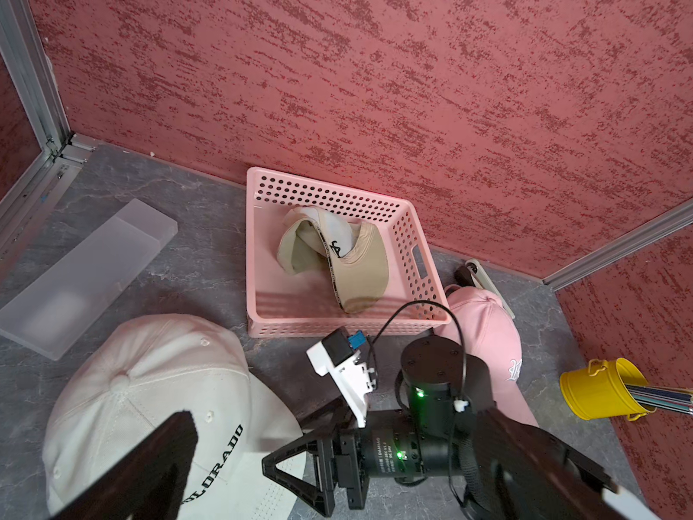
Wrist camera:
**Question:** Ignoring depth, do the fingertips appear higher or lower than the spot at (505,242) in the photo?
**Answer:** Lower

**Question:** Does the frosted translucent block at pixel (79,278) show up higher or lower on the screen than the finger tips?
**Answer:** Higher

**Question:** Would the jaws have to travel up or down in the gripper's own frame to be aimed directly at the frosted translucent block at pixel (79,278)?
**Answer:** Down

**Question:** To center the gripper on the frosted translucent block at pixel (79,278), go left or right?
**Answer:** Left

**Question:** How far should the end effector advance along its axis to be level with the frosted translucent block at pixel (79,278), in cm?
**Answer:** 24.2 centimeters

